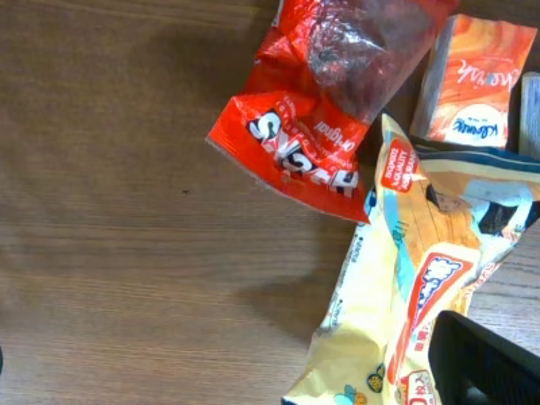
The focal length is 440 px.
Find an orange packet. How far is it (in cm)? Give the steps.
Pixel: (482, 47)
Opposite edges: (456, 142), (489, 21)
Apparent size = √((489 - 456)² + (142 - 21)²) = 125 px
Actual size ≈ 7.1 cm
Depth = focal length × actual size / apparent size = 440 × 7.1 / 125 = 25.0 cm
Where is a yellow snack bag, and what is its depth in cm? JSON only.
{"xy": [455, 201], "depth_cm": 24.0}
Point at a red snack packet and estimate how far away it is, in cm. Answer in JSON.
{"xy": [362, 14], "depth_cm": 24.0}
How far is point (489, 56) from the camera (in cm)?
25.0
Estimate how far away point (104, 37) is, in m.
0.276
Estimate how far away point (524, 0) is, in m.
0.279
